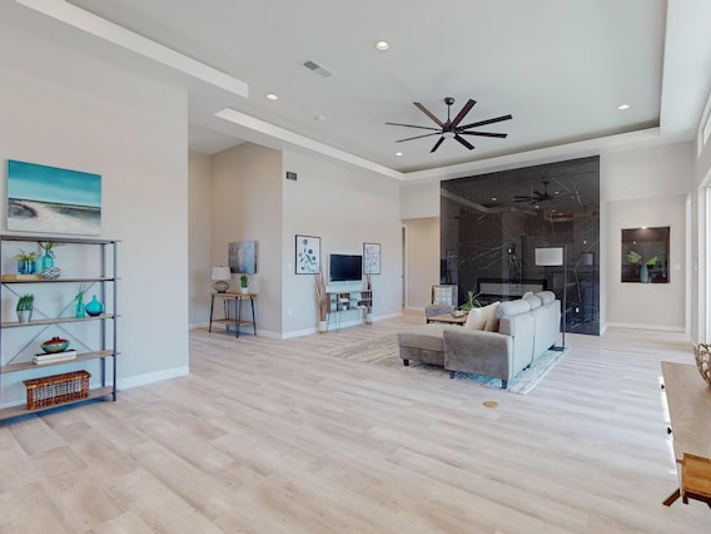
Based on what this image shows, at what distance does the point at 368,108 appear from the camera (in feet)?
18.7

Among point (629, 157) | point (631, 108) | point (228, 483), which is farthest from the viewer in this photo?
point (629, 157)

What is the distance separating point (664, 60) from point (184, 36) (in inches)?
189

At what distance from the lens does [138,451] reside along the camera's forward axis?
2714 mm

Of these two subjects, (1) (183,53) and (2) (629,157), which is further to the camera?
(2) (629,157)

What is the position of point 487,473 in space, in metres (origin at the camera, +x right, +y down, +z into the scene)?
(0.82, 1.27, 2.38)

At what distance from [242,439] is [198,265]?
234 inches

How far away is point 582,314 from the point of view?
722cm

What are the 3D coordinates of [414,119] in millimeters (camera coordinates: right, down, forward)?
(947, -2321, 6130)

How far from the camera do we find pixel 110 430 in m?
3.08

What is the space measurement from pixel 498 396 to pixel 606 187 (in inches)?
212

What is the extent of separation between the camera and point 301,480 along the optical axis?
2.34m

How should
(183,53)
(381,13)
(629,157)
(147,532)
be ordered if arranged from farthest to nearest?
(629,157) > (183,53) > (381,13) > (147,532)

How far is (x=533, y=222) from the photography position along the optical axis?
25.6ft

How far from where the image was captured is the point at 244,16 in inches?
143

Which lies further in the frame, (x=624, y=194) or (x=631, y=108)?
(x=624, y=194)

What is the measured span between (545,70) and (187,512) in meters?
5.33

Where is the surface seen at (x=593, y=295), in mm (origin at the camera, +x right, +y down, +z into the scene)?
(4431, 523, 7103)

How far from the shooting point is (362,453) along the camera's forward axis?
2.67 metres

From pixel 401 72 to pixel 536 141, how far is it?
371 centimetres

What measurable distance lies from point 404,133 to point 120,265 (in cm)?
483

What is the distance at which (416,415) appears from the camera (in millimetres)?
3312

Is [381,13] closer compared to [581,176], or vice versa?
[381,13]
